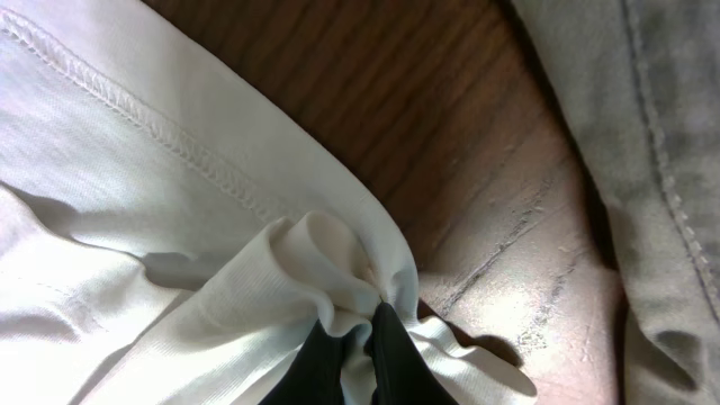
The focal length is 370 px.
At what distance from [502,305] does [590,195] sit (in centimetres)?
3.4

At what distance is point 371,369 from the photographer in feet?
0.30

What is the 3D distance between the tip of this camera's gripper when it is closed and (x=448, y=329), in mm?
24

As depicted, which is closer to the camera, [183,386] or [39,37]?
[39,37]

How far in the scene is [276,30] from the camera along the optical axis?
0.08m

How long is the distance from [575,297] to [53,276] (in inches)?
5.37

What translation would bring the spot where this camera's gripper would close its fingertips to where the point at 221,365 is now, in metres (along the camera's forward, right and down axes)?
(0.003, -0.036, 0.009)

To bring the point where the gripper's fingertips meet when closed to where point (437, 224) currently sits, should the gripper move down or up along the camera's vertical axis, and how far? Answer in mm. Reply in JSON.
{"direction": "up", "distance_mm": 29}

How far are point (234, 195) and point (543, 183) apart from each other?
72mm

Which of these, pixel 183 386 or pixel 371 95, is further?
pixel 183 386

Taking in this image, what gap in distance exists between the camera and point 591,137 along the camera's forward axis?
6.5 cm

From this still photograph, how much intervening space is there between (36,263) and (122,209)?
0.101 feet

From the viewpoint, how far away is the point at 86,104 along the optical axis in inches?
3.24

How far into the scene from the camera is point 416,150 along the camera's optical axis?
83 mm

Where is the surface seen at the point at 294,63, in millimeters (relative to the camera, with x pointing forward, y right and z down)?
(80, -14, -30)

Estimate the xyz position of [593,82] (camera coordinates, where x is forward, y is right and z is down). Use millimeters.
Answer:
(60, 39, -19)

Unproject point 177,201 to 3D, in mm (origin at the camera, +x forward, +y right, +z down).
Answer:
(88, -43, 0)

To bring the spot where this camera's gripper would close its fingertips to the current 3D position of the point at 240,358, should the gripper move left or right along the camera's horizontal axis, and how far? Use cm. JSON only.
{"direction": "left", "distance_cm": 3.1}

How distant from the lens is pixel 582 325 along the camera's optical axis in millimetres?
93

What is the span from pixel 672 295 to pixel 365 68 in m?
0.07

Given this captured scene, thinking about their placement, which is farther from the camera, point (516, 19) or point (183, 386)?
point (183, 386)

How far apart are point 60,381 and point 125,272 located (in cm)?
5.0

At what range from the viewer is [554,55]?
6.4 cm

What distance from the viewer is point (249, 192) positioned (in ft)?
0.28

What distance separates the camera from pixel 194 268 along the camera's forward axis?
9.5 cm
